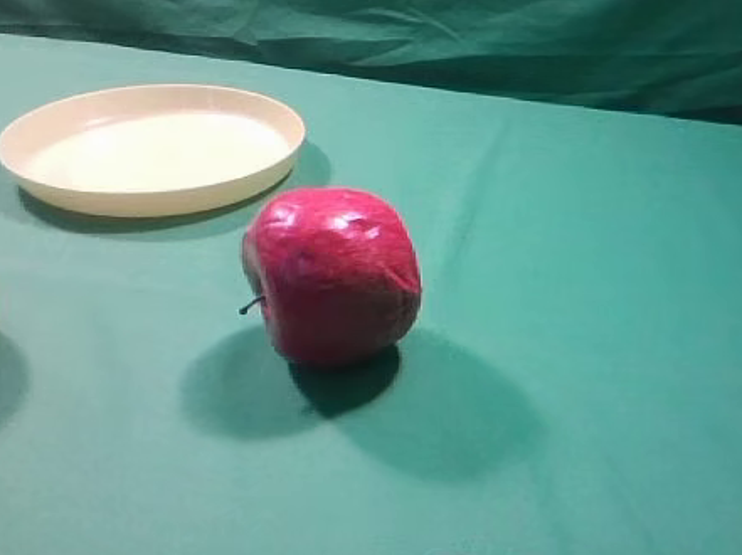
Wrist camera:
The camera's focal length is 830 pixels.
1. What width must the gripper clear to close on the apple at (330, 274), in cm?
7.2 cm
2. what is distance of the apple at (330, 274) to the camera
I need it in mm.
337 mm
